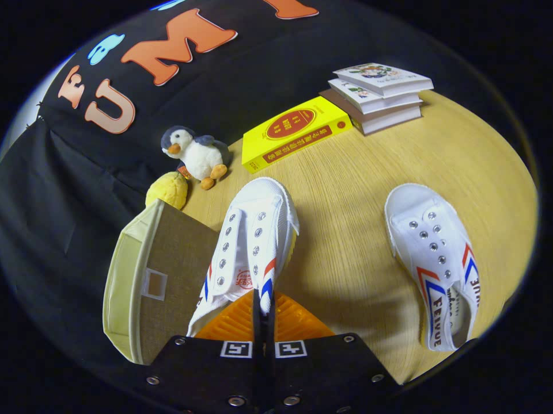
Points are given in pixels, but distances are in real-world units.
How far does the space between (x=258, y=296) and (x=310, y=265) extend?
12.9 cm

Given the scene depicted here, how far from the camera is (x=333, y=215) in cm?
26.3

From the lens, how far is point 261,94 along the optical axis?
54.3cm

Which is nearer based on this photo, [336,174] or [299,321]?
[299,321]

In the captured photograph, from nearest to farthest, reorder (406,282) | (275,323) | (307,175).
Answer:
(275,323) < (406,282) < (307,175)

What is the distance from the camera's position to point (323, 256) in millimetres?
234

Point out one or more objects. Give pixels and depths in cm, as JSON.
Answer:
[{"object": "yellow book", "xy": [294, 135], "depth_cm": 37.1}, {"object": "wooden table", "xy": [349, 229], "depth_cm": 23.5}, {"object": "yellow ball", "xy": [167, 190], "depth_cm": 48.8}, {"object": "beige fabric storage box", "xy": [159, 276], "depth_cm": 16.7}, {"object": "penguin plush toy", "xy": [196, 154], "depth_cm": 45.6}, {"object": "white canvas shoe", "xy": [250, 241], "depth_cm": 16.1}]

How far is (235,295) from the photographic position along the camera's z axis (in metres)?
0.138

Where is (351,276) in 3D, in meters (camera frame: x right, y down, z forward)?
(0.090, 0.093, 0.196)

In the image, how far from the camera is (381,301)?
15.7cm

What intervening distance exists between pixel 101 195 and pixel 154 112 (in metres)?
0.630

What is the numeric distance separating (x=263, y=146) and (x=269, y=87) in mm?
333

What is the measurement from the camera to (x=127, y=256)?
0.910 feet

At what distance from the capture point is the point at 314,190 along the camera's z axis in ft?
1.014

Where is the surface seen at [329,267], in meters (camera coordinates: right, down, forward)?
(0.068, 0.085, 0.219)

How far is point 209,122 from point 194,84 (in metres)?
0.196

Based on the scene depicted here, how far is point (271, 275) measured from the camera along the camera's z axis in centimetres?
12.4

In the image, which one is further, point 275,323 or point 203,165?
point 203,165
